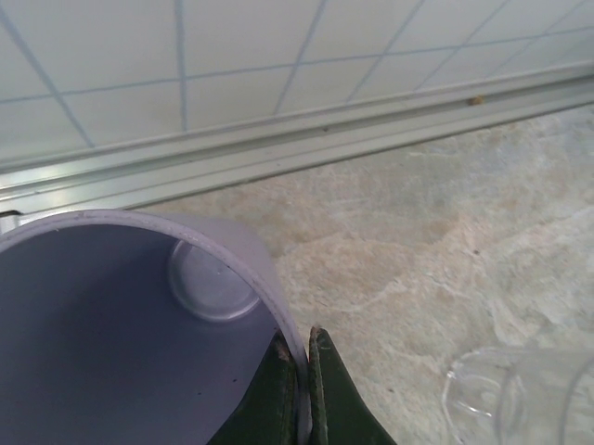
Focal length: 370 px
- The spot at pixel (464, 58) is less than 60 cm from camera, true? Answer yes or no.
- Yes.
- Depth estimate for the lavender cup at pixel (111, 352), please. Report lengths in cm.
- 13.7 cm.
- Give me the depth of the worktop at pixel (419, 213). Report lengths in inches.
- 10.2 in.
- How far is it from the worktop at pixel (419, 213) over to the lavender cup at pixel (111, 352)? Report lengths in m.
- 0.207 m.
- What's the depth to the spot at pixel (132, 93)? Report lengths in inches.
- 7.8 in.
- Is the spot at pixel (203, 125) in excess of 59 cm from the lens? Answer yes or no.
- No.
